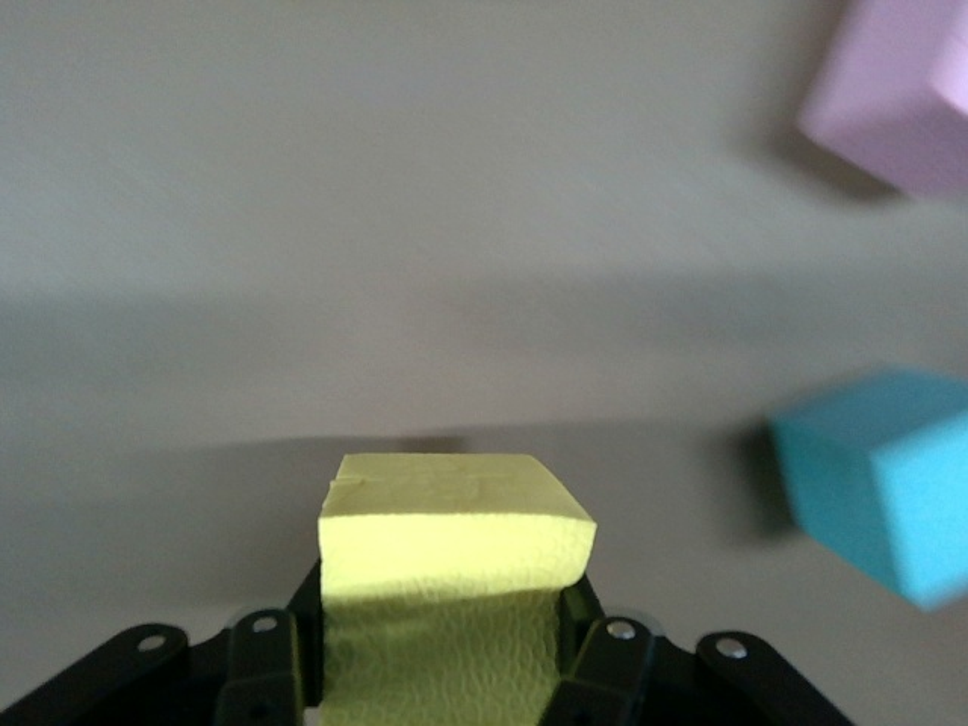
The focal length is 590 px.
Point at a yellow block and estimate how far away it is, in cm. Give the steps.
Pixel: (451, 551)
Opposite edges: (322, 589), (558, 589)
Size in the image = 558 − 322 = 236 px
Real size ≈ 5.1 cm
Depth = focal length × real size / size in the image = 590 × 5.1 / 236 = 12.8 cm
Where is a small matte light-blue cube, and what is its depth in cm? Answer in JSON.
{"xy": [871, 452], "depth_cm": 20.1}
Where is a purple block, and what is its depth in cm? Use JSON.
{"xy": [885, 106], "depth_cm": 19.6}
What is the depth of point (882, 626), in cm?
28.0
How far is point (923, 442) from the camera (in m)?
0.197
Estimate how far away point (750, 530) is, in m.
0.259
